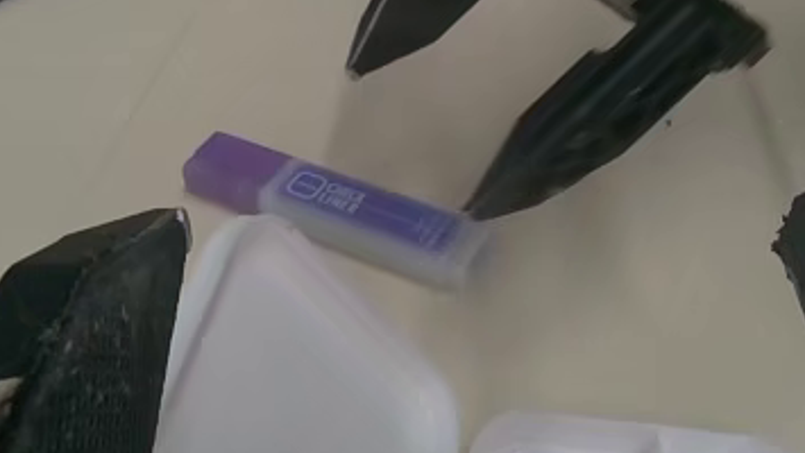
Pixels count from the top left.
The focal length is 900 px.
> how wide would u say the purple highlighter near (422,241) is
2.2 centimeters or so.
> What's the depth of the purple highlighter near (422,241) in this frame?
It's roughly 29.0 centimeters from the lens.
